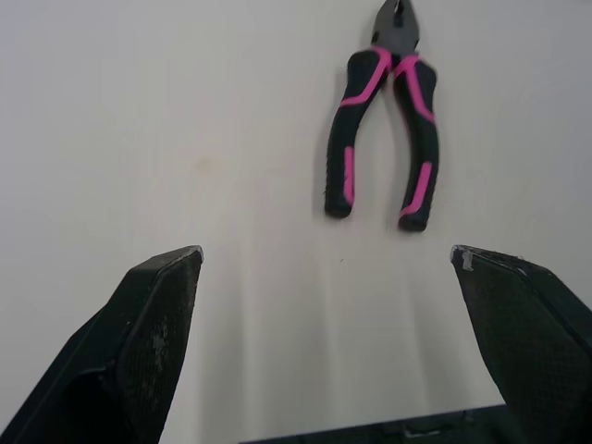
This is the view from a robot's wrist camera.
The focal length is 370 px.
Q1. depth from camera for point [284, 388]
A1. ~14.8 centimetres

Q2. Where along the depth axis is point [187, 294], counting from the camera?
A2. ~9.0 centimetres

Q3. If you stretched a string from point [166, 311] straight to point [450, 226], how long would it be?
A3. ~14.9 centimetres

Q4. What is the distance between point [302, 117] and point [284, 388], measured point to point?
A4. ~13.4 centimetres

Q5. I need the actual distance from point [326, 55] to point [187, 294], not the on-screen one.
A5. ~17.6 centimetres

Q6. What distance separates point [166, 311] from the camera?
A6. ~7.4 centimetres

